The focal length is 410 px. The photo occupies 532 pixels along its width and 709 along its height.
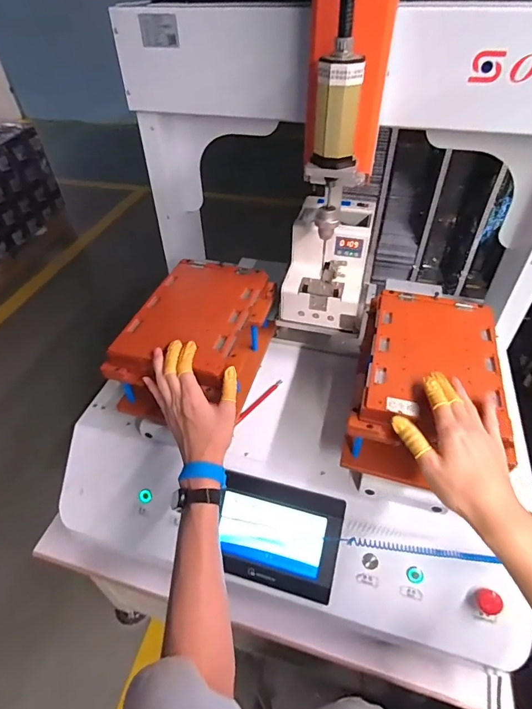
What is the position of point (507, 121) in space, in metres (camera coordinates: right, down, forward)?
(0.321, -0.310, 0.538)

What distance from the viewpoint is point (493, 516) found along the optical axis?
387mm

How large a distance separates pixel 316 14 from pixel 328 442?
0.57m

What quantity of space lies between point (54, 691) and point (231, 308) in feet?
4.22

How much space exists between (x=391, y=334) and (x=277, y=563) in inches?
14.46

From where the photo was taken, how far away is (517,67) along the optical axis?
48.8cm

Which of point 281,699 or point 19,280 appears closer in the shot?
point 281,699

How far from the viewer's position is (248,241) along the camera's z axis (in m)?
1.57

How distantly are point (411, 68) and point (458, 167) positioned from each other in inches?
34.17

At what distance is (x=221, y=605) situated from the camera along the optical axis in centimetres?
44.0

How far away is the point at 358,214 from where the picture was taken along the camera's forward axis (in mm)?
706

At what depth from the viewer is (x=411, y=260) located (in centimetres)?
150.4

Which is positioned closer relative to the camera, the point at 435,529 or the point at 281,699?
the point at 435,529

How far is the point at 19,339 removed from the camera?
2.14 metres

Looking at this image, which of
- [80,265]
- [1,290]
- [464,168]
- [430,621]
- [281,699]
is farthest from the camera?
[80,265]

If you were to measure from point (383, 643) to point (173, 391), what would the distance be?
1.561 ft

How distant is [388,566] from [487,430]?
0.26m

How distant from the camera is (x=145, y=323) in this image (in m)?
0.60

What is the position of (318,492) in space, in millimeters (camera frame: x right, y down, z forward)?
(76, 199, 606)

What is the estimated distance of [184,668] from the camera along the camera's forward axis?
36.3 cm

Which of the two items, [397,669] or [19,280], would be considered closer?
[397,669]

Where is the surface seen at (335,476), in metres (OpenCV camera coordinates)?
(0.102, 0.179, 0.620)

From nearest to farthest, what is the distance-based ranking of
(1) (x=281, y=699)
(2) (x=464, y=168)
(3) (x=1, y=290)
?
(1) (x=281, y=699)
(2) (x=464, y=168)
(3) (x=1, y=290)
